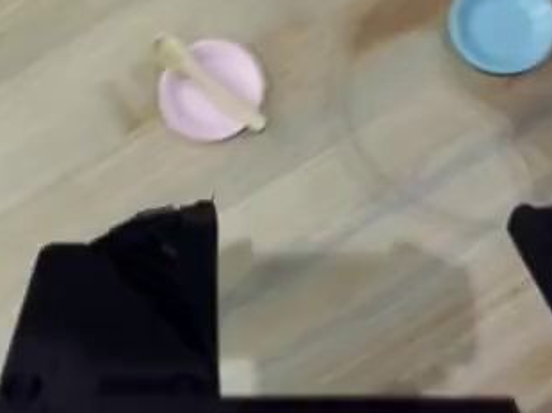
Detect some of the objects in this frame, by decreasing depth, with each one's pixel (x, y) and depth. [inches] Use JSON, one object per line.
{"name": "wooden stick", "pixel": [170, 50], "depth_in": 20.1}
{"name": "pink plate", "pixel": [184, 107], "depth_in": 19.7}

